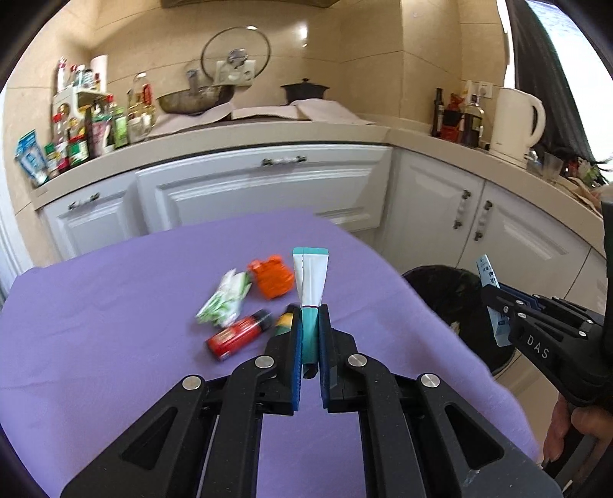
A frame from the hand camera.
Would you say the green-and-white wrapper at (222, 310) is wider than 8 cm? Return a boolean.

False

Distance, the green-and-white wrapper at (222, 310) to the red-labelled bottle at (241, 332)? Use centimeters. Leave out the unit.

3

Depth reading at the red-labelled bottle at (241, 332)? Use centimeters. Leave out the unit.

20

Depth of the green-and-white wrapper at (222, 310) from the viewer? Use centimeters. Leave out the unit.

22

